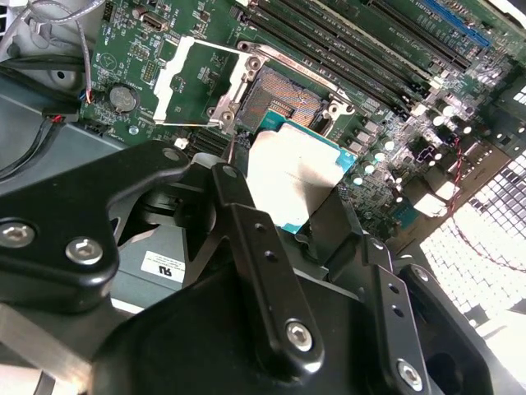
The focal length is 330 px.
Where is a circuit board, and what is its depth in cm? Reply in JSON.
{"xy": [376, 76], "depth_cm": 24.0}
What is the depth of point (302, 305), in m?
0.069
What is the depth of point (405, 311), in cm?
8.7
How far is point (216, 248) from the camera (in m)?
0.092
